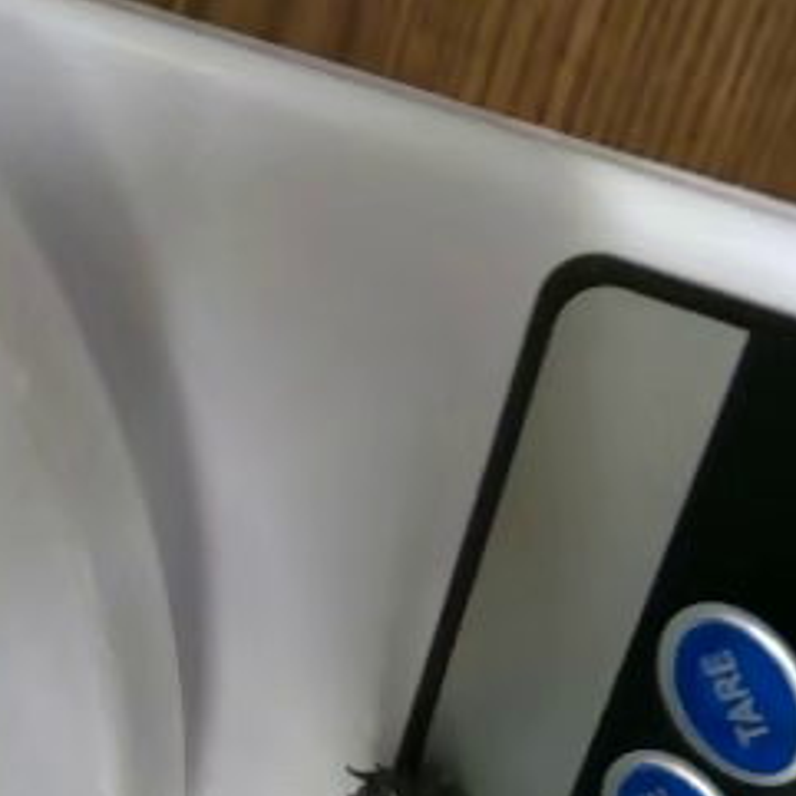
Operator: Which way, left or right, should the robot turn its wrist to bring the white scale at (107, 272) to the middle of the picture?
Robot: Left.
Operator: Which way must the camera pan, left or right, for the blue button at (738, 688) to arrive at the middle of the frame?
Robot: Right.
